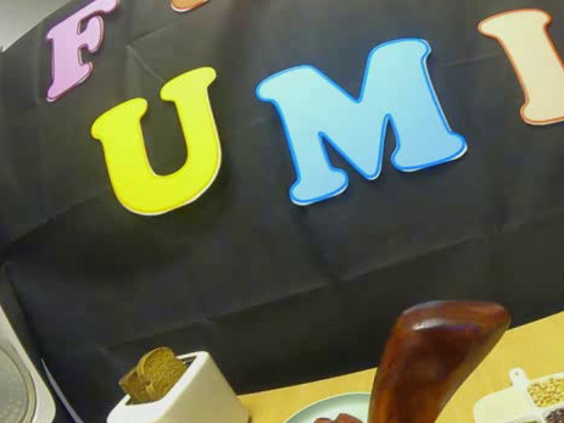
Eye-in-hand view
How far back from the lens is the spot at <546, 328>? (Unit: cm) 51.4 cm
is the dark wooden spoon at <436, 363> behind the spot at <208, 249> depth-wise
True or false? false
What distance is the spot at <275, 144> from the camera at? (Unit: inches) 30.0 in
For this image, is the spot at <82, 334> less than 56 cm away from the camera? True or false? false
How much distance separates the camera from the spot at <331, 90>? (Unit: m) 0.731 m
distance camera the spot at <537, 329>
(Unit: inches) 20.5 in
